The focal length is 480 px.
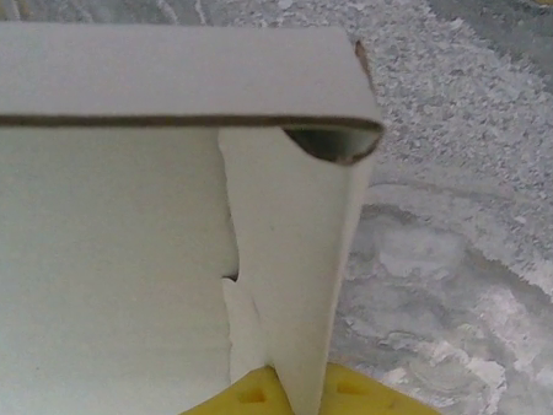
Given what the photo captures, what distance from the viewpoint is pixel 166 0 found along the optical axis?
0.13 metres

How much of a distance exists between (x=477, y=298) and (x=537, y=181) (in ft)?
0.12

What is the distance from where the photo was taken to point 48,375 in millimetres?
139

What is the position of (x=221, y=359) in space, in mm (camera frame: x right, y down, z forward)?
(-16, 45, 142)

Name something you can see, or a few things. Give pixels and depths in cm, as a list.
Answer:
- folded top panel (134, 73): 5.4 cm

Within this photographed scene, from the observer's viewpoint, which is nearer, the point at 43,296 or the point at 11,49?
the point at 11,49

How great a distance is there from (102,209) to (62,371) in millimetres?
55

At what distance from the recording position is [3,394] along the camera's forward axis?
141 millimetres

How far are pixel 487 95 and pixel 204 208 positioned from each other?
84mm

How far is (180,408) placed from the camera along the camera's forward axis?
0.484 ft

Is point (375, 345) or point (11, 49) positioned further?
point (375, 345)

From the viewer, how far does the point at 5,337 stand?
0.13 meters

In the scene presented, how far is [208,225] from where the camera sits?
122 mm

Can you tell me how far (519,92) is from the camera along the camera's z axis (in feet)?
0.43

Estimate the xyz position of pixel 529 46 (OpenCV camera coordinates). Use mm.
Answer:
(70, -45, 130)

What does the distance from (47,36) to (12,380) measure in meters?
0.12

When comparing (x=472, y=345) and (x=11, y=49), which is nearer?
(x=11, y=49)

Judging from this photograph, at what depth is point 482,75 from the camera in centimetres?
13.1
